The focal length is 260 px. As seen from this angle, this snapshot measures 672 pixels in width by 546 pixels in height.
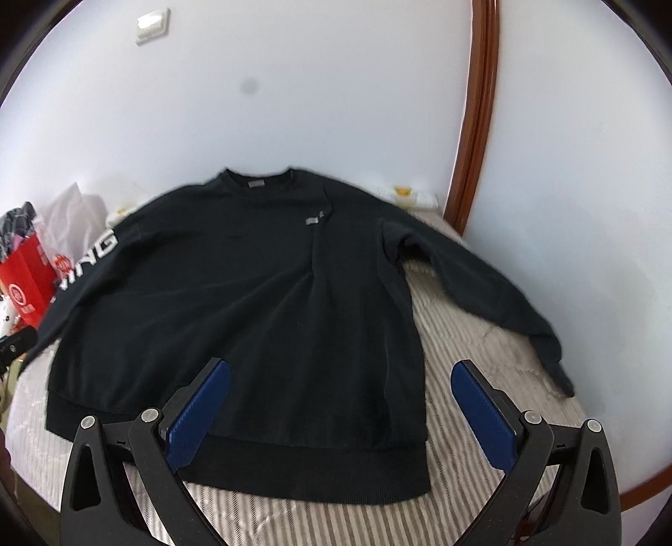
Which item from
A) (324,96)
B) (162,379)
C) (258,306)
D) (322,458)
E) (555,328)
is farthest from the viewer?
(324,96)

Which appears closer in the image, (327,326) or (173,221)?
(327,326)

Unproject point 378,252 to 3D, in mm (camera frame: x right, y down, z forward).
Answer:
(68, -51, 398)

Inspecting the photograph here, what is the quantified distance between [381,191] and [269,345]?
1.584ft

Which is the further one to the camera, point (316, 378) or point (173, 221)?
point (173, 221)

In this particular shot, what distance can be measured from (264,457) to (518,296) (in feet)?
1.288

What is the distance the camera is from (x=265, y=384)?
23.5cm

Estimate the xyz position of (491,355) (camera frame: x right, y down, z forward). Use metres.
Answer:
(0.200, 0.089, 0.281)

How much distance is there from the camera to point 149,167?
0.501m

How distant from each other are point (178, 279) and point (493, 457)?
0.424 meters

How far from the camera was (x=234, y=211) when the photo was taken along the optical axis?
1.674 ft

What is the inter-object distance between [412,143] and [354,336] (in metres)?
0.596

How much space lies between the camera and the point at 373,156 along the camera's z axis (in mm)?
629

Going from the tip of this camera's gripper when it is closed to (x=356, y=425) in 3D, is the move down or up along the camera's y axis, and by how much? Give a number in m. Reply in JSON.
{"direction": "down", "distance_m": 0.089}

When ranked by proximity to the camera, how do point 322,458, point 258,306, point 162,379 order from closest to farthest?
point 322,458 → point 162,379 → point 258,306

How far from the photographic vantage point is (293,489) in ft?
0.539

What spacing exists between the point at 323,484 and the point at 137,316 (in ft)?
1.038

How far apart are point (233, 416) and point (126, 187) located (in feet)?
2.244

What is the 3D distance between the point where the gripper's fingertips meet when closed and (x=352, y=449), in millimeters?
125

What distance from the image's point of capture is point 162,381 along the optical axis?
0.222 meters

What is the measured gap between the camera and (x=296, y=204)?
541 mm

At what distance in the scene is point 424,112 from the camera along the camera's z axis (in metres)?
0.571

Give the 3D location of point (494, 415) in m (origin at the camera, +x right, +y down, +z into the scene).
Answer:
(0.054, 0.044, 0.067)

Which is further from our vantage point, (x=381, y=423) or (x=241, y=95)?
(x=241, y=95)

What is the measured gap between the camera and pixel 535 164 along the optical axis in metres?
0.387

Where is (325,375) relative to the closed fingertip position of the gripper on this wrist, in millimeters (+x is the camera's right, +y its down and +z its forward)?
(-10, 53, 120)

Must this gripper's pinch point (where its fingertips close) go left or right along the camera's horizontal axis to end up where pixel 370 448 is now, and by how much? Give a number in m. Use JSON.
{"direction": "right", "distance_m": 0.030}
